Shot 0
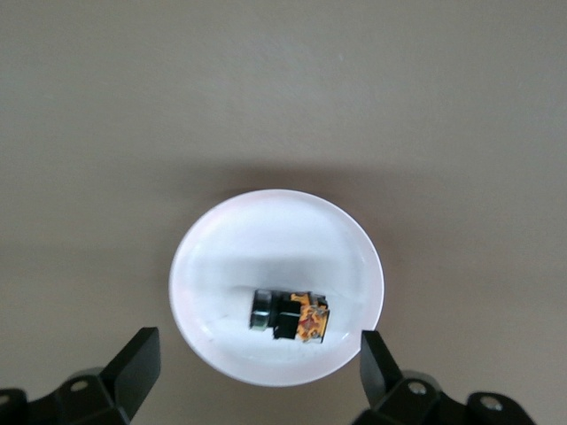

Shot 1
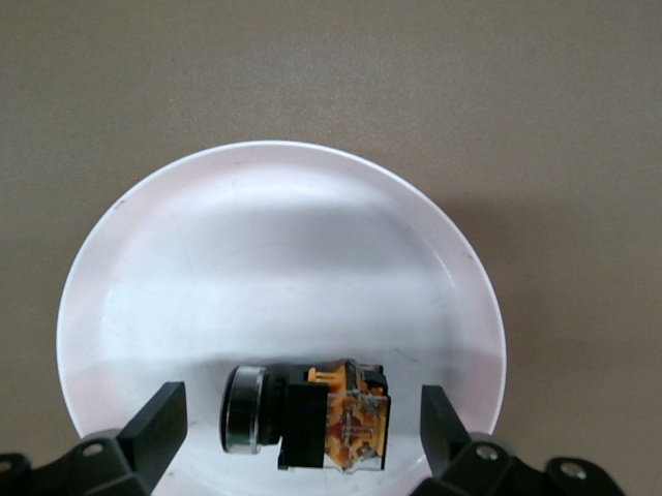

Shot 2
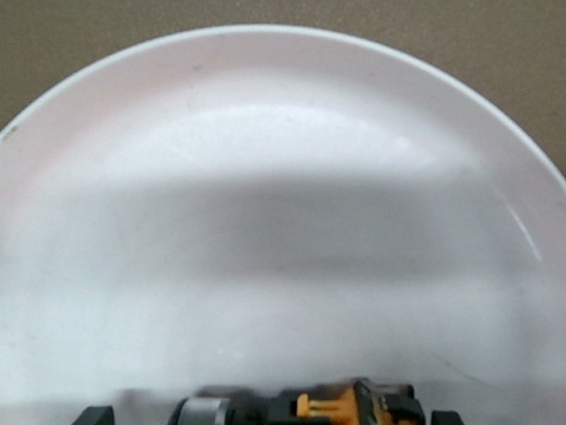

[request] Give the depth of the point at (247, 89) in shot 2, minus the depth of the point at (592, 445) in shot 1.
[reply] -4.1 centimetres.
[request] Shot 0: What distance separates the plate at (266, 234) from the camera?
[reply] Approx. 30.4 centimetres.
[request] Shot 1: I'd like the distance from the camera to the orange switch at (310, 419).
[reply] Approx. 15.7 centimetres.
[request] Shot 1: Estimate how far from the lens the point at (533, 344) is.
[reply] Approx. 17.6 centimetres.
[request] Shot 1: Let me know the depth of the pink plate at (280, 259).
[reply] Approx. 17.3 centimetres.
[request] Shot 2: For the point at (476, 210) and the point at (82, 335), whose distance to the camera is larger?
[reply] The point at (82, 335).
